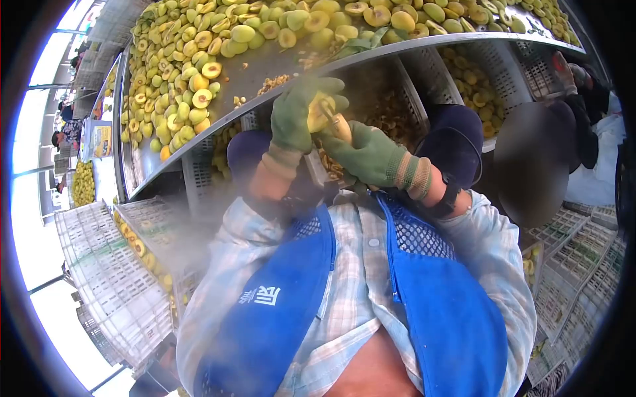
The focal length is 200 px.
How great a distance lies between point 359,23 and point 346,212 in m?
0.457

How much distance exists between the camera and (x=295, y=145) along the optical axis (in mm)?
253

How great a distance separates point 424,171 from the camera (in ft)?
0.735

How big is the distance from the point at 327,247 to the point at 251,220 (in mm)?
118

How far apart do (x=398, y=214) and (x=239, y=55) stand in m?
0.587

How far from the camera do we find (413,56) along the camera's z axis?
59.6 cm

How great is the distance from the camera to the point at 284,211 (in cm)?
31.2

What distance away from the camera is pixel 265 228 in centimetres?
28.0

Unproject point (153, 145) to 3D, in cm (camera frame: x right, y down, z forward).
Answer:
(-61.8, -16.8, 54.5)

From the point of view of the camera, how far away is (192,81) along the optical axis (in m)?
0.440

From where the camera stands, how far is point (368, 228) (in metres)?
0.239

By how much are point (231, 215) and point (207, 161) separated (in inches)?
26.51

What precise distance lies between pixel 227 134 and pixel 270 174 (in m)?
0.682

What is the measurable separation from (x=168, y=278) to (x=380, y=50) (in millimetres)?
812

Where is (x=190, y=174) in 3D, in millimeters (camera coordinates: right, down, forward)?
(-550, -67, 733)

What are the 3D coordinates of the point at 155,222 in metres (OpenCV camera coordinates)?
(-0.667, 0.127, 0.613)

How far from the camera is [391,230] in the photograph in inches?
7.60

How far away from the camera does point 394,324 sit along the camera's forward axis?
0.394 ft
